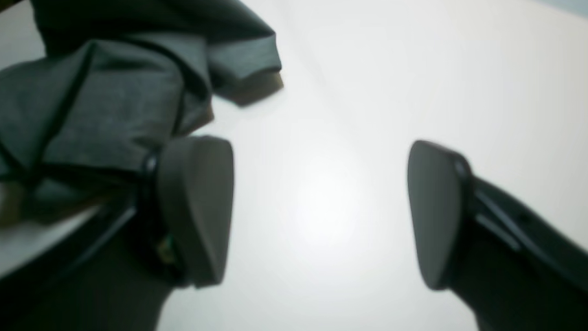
Can you see the dark charcoal-grey short-sleeved cloth t-shirt? yes
